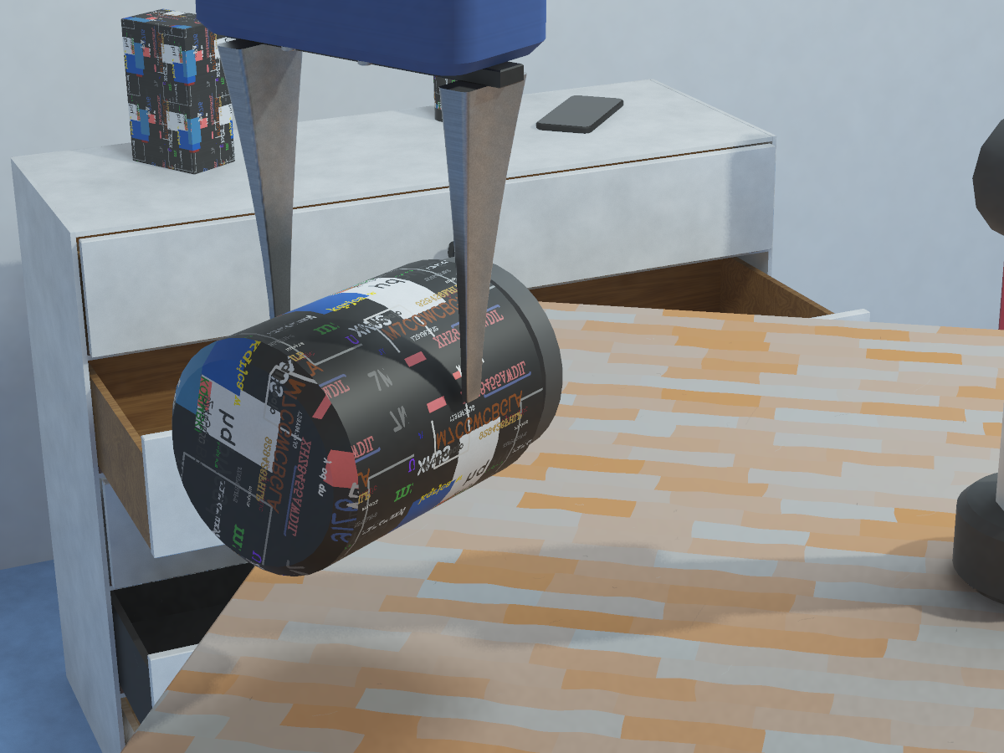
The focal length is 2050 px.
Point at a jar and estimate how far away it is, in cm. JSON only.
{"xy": [358, 414], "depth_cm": 68.9}
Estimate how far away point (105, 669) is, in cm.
226.1
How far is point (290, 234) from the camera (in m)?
0.76
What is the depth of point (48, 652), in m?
2.60
